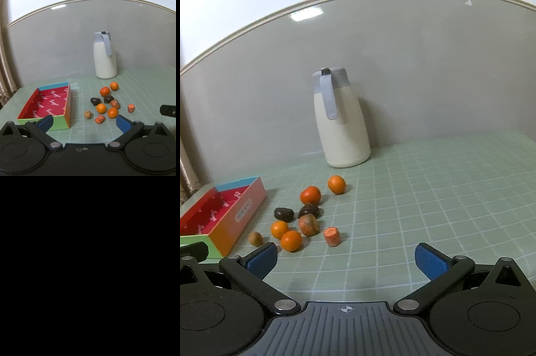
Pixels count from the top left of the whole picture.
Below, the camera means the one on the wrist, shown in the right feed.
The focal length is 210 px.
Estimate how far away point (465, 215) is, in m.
0.277
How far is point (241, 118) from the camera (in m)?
0.663
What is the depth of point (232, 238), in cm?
34.5
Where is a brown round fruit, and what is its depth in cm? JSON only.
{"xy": [255, 238], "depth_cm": 31.9}
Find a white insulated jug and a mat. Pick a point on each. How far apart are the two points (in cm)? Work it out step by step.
White insulated jug: at (340, 118), depth ~ 47.7 cm
Mat: at (459, 196), depth ~ 32.2 cm
Difference in the image plane ~ 27.7 cm
Depth difference = 47.7 - 32.2 = 15.5 cm
Total distance = sqrt(difference in the image plane**2 + depth difference**2) = sqrt(27.7**2 + 15.5**2) = 31.7 cm
